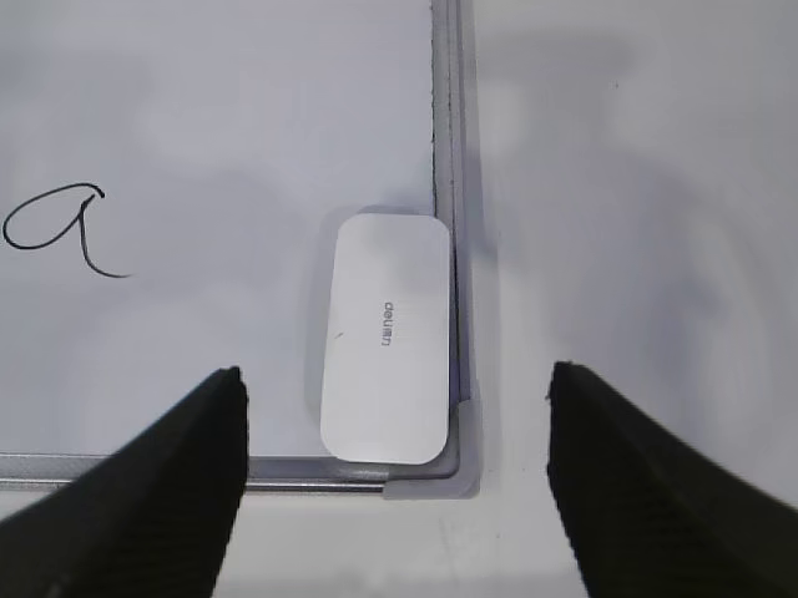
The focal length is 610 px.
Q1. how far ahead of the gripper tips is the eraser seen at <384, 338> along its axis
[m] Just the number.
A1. 0.165

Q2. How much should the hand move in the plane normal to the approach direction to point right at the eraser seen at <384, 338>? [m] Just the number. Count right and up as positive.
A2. -0.003, -0.081

